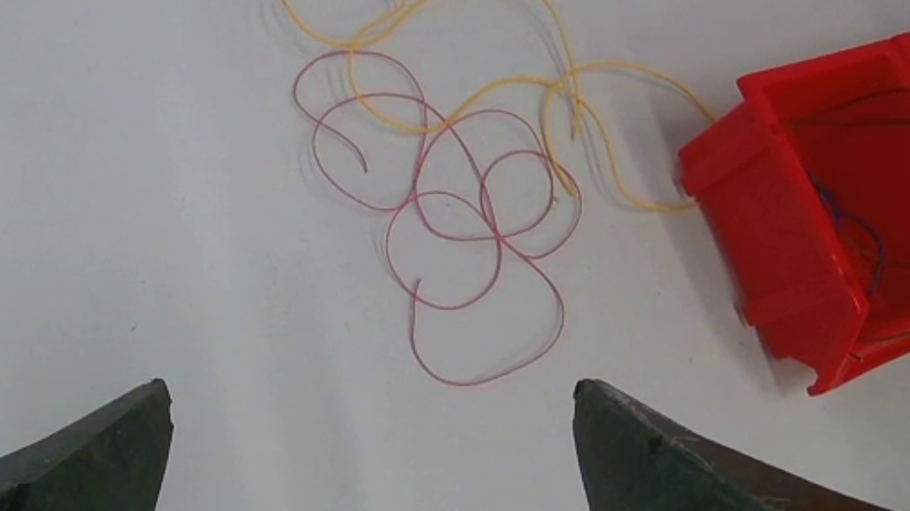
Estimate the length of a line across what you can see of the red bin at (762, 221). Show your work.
True span ≈ 17.9 cm
Edges: (804, 62), (884, 363)
Span in pixels = sqrt((884 - 804)^2 + (363 - 62)^2) = 311 px
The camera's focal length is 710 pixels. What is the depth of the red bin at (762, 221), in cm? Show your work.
Depth = focal length * true span / span in pixels = 710 * 17.9 / 311 = 40.9 cm
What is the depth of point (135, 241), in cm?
37.2
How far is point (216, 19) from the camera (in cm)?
41.7
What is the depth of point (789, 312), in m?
0.404
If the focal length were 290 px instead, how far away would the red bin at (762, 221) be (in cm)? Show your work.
Depth = focal length * true span / span in pixels = 290 * 17.9 / 311 = 16.7 cm
